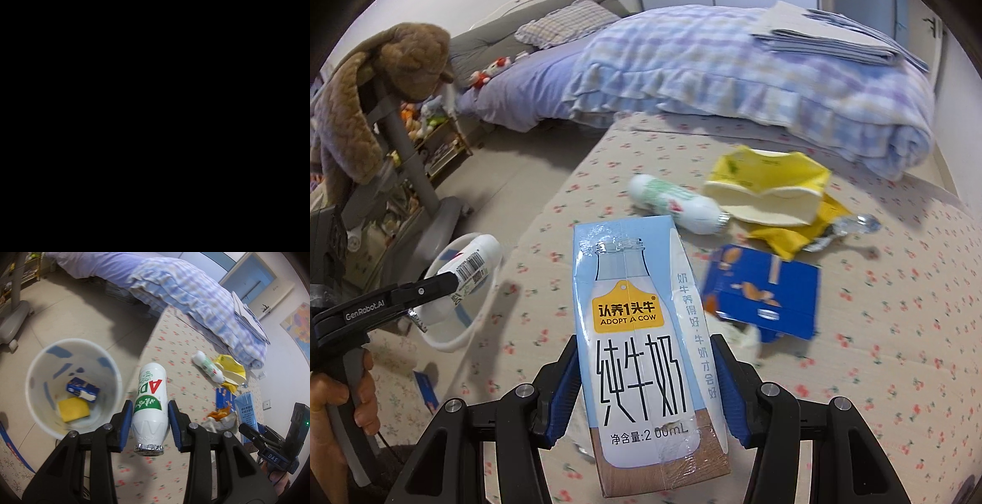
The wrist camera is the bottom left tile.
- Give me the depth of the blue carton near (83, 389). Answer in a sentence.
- The estimated depth of the blue carton near (83, 389) from the camera is 27.8 cm.
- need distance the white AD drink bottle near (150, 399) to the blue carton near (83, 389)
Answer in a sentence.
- The estimated distance from the blue carton near (83, 389) to the white AD drink bottle near (150, 399) is 24.4 cm.
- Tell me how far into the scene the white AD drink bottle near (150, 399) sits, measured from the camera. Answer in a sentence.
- The white AD drink bottle near (150, 399) lies at roughly 11.0 cm from the camera.
